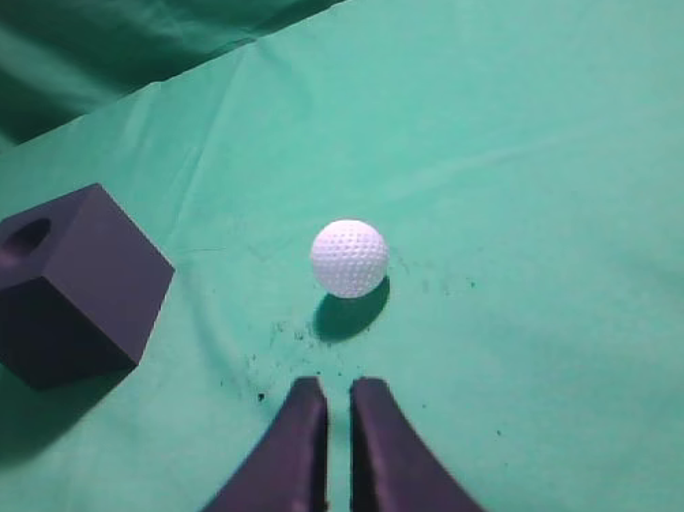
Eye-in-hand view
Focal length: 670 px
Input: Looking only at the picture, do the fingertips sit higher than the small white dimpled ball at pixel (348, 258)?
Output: No.
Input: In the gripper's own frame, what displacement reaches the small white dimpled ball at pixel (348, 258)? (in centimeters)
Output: You'd move 1.0 cm to the right, 6.3 cm down and 17.0 cm forward.
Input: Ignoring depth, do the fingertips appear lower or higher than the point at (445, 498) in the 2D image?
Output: The fingertips are higher in the 2D image.
